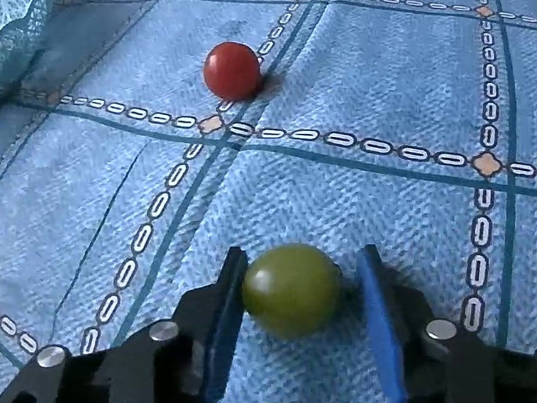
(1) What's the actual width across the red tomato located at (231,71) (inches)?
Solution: I'd estimate 1.1 in.
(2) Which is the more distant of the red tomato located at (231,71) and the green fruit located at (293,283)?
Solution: The red tomato is further away.
